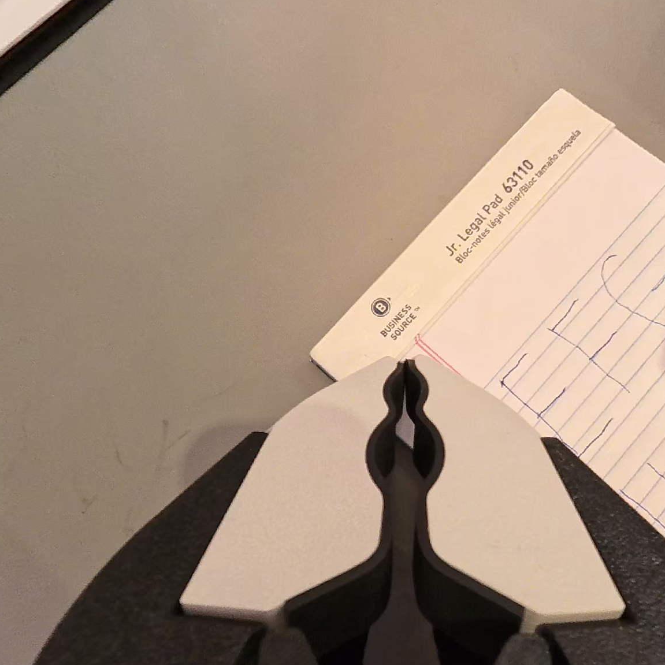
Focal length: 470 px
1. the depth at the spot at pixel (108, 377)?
16.3 centimeters
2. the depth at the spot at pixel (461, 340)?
14.5 centimeters
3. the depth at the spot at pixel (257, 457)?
9.1 centimeters
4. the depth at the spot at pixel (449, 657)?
11.9 centimeters
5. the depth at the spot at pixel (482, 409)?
9.9 centimeters
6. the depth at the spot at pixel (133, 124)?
18.9 centimeters
